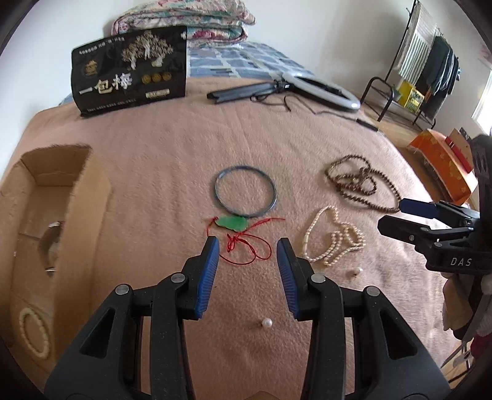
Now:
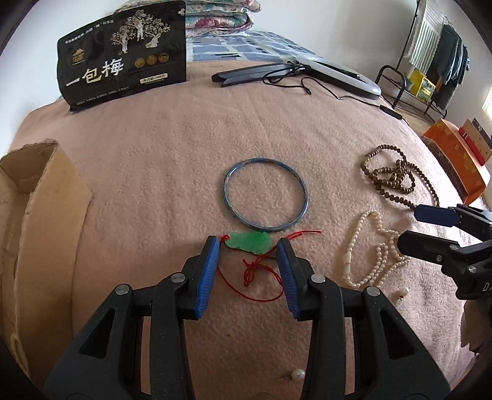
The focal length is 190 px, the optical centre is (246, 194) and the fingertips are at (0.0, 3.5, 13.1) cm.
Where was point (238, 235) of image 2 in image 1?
[224, 218]
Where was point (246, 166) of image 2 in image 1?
[232, 171]
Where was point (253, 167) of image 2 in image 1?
[237, 172]
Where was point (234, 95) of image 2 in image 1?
[225, 112]
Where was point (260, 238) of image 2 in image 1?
[240, 221]
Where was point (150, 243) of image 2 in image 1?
[161, 223]
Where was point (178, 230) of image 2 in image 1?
[181, 214]
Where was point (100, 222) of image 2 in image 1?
[120, 209]
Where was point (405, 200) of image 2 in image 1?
[362, 199]
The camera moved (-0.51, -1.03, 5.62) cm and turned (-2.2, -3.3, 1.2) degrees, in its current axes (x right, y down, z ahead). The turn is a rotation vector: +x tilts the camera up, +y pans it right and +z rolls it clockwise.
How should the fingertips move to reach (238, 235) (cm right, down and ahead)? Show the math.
Match in image 1: (224, 218)
Lens distortion: small
Without the rotation = (224, 218) rotated by (2.2, 3.3, -1.2) degrees = (236, 211)
Parallax in y = 211 − 235 = -24 px
Pixels from centre = 211 − 194 = 17 px
Depth = (focal length × move down − pixels from centre × move ahead) ÷ parallax = (190 × (-1.03) − 17 × 5.62) ÷ (-24) = (-195.7 − 95.54) ÷ (-24) = -291.24 ÷ (-24) = 12.1 cm
Right of the camera = (x − centre x) × depth ÷ focal length = (238 − 246) × 12.1 ÷ 190 = -0.5 cm
Down from the camera = (y − centre y) × depth ÷ focal length = (235 − 194) × 12.1 ÷ 190 = 2.6 cm
From the fingertips = (right, down, depth) − fingertips = (-0.5, 2.6, 12.1) − (0.0, 3.5, 13.1) = (-0.5, -0.9, -1.0) cm
Between the fingers? yes
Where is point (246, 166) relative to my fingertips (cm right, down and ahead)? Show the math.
Match in image 1: (232, 171)
Lens distortion: small
Without the rotation = (232, 171) rotated by (2.2, 3.3, -1.2) degrees = (242, 164)
Parallax in x = 242 − 246 = -4 px, too small to triangulate
Depth ≈ 16.2 cm
Right of the camera = (x − centre x) × depth ÷ focal length = (246 − 246) × 16.2 ÷ 190 = 0.0 cm
Down from the camera = (y − centre y) × depth ÷ focal length = (166 − 194) × 16.2 ÷ 190 = -2.4 cm
From the fingertips = (right, down, depth) − fingertips = (0.0, -2.4, 16.2) − (0.0, 3.5, 13.1) = (0.0, -5.9, 3.1) cm
Between the fingers? no
